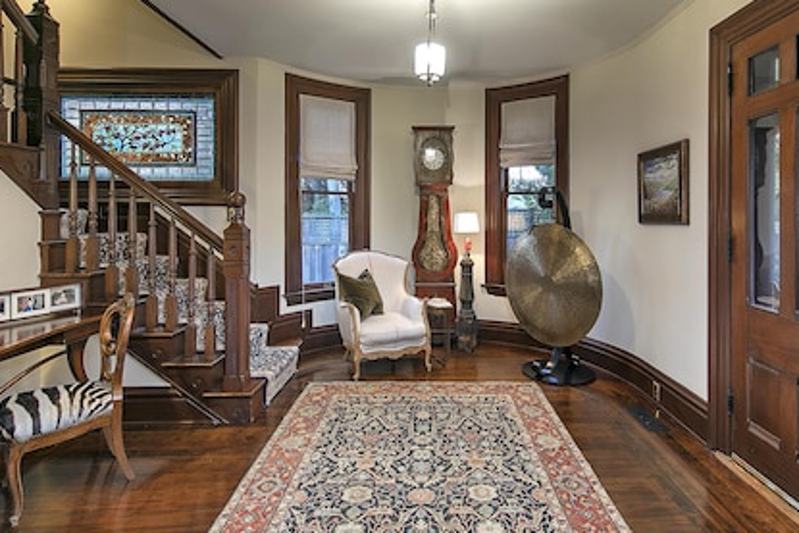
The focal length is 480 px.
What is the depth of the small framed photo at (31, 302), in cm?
243.4
